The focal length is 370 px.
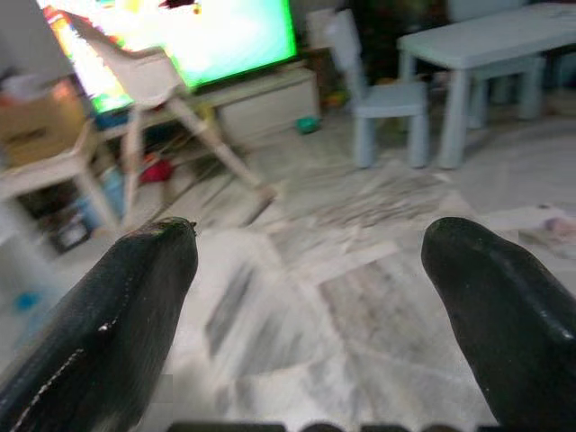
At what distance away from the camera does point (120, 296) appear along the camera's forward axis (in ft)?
0.205

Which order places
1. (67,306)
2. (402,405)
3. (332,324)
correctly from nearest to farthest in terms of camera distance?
(67,306), (402,405), (332,324)

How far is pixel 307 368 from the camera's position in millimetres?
958

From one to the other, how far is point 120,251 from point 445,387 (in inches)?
37.93

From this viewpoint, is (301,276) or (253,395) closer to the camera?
(253,395)

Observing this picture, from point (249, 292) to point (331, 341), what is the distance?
330 mm

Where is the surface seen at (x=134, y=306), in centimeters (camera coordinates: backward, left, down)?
(-6.4, 2.7, 1.6)

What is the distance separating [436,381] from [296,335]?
375 mm

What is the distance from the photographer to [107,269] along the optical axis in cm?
6.8

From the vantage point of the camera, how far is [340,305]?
1.091m

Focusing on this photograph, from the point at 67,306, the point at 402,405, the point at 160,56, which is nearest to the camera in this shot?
the point at 67,306

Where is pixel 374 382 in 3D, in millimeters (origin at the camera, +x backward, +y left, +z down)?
(-897, -210, 410)

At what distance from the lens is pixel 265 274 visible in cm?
125.8

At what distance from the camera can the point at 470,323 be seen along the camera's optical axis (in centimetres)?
8.4

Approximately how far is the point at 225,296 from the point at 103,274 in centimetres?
118.8

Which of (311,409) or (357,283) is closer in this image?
(311,409)

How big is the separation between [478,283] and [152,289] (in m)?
0.068

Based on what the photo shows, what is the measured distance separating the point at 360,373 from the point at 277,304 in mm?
331

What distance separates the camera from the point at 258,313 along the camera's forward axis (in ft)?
3.709

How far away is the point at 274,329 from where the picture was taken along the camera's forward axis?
1.070 metres

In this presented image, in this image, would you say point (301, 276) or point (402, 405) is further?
point (301, 276)

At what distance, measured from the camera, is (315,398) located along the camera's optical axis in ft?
2.938

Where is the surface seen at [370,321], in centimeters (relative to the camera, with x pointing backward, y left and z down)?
(-103.0, -22.8, 30.1)
